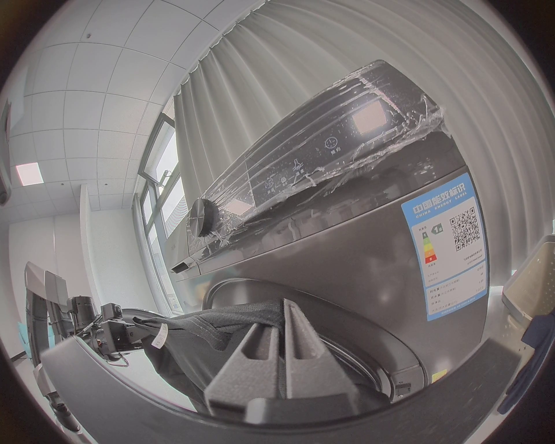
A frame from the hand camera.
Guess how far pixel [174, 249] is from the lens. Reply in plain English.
Its depth is about 31 cm.
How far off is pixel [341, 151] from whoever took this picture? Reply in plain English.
Depth: 10 cm.
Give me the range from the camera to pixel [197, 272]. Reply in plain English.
That's 26 cm.
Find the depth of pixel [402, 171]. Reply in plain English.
9 cm or so.
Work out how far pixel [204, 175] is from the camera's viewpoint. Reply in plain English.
I'd estimate 100 cm.
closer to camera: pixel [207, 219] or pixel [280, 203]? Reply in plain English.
That's pixel [280, 203].
